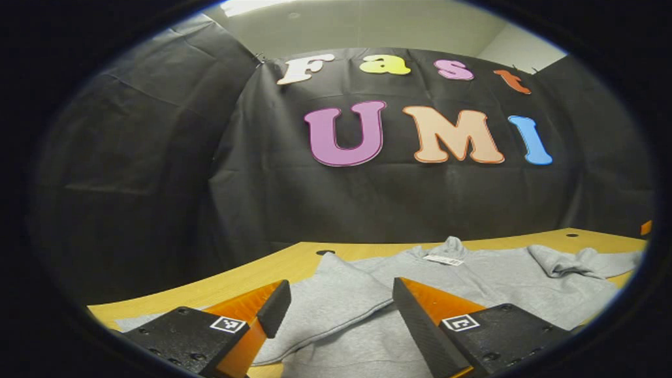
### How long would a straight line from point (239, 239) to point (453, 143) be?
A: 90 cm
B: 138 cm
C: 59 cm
A

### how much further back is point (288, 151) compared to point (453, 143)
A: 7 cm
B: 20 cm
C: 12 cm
C

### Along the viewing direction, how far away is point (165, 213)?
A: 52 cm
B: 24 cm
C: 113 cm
A

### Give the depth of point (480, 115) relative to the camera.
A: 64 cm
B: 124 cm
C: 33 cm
A

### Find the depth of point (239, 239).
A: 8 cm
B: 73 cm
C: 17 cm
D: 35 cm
B

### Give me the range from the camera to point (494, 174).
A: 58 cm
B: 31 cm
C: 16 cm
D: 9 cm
A

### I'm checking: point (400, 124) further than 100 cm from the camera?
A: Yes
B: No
B

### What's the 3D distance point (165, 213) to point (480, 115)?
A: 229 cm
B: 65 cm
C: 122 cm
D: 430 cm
C

